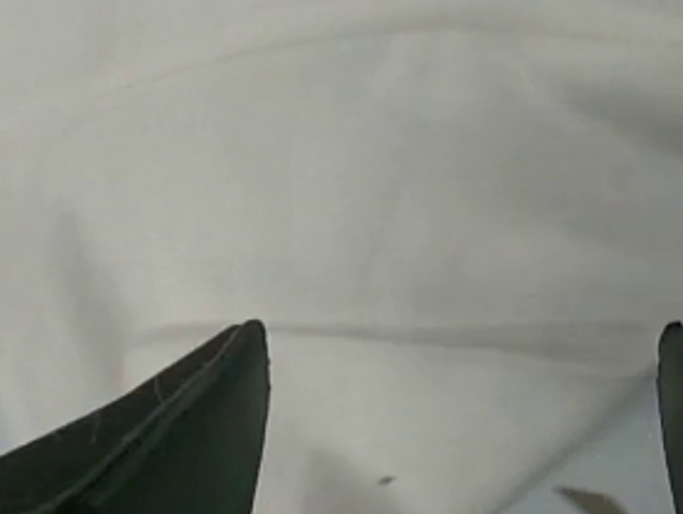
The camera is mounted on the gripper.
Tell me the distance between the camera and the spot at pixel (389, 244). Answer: around 219 mm
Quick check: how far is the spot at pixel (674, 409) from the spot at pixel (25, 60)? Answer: around 187 mm
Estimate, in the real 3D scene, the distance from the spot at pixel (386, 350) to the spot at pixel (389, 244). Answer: around 25 mm
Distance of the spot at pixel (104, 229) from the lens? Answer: around 253 mm
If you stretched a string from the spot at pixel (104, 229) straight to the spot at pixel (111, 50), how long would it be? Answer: around 45 mm
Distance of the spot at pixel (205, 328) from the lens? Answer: around 246 mm
